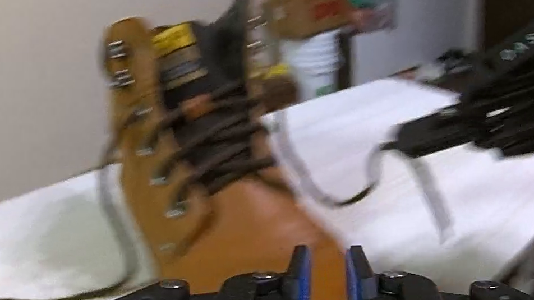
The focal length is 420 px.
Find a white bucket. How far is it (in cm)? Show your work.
Location: (313, 60)
Edge pixels: (292, 71), (340, 61)
Apparent size = √((340 - 292)² + (71 - 61)²) = 49 px
True size ≈ 28.0 cm
Distance = focal length × true size / apparent size = 420 × 28.0 / 49 = 240.0 cm
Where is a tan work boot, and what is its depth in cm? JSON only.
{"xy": [213, 207], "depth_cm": 21.9}
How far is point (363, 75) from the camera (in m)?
2.44
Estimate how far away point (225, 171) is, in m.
0.23
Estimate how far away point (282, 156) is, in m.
0.47
